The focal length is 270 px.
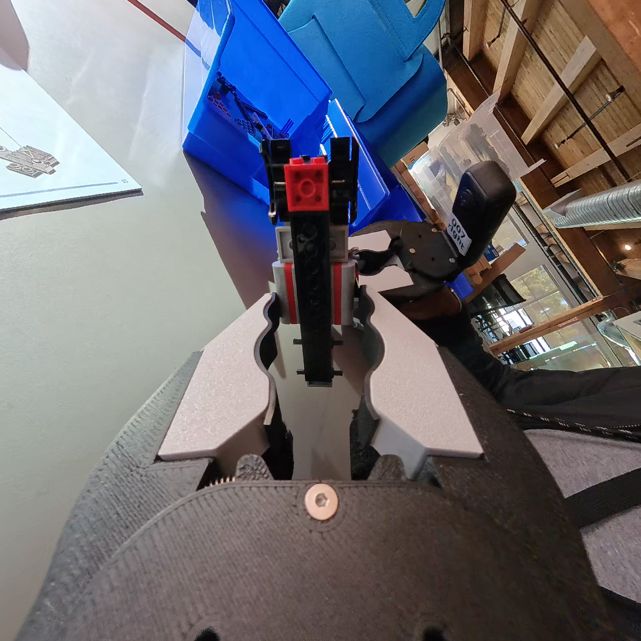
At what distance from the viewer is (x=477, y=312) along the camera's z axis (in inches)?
83.82

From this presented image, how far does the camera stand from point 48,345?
0.11m

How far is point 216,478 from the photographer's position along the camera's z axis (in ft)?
0.21

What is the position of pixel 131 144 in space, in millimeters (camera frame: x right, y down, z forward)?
(-138, -128, 196)

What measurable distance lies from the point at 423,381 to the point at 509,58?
6.79 meters

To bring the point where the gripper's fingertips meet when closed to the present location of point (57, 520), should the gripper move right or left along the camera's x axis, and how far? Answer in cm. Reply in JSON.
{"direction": "left", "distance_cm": 8.6}

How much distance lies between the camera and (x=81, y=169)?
156mm

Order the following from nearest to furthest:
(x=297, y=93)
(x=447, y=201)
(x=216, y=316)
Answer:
(x=216, y=316), (x=297, y=93), (x=447, y=201)

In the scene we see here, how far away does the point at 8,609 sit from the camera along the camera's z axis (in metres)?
0.07

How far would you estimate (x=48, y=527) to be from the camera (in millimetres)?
86

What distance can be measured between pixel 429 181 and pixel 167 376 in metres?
1.81

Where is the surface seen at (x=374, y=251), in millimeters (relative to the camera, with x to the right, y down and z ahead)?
(54, -69, 270)

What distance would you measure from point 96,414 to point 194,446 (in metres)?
0.07

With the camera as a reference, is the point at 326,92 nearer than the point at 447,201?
Yes

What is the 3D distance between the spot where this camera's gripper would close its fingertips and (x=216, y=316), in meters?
0.07

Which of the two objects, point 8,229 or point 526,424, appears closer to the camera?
point 8,229

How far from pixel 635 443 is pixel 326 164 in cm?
31.3

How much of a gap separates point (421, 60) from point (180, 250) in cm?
55.8

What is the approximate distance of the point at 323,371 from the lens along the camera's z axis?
0.503 feet

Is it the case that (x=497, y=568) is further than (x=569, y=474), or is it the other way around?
(x=569, y=474)

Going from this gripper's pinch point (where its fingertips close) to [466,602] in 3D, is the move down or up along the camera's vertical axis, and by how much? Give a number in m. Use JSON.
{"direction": "down", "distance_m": 0.057}

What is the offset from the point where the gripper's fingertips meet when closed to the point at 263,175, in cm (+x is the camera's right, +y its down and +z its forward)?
(-5.4, -12.2, 10.4)

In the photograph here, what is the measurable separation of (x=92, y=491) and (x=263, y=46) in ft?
1.78

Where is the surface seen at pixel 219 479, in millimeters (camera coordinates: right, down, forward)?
(-25, 39, 66)

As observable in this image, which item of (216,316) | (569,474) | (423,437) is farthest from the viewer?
(569,474)

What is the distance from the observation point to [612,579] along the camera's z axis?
0.16m

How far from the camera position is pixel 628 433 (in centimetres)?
22.1
